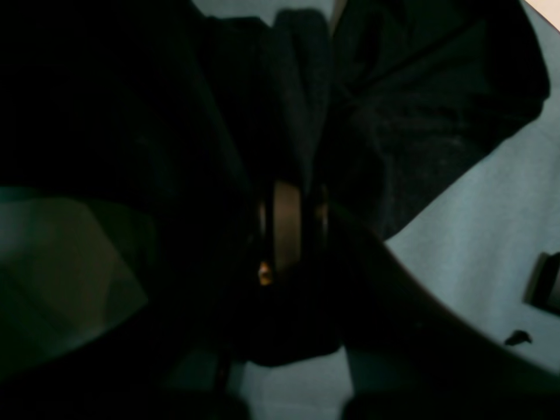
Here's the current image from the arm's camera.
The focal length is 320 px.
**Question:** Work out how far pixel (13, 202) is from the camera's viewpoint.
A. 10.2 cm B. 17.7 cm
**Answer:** B.

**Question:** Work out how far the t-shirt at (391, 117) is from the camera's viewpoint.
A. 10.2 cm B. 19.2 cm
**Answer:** B.

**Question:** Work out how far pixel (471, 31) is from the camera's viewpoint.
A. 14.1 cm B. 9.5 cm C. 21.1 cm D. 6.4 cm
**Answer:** C.

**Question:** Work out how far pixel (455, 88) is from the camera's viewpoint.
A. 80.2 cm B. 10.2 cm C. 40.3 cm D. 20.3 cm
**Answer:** D.

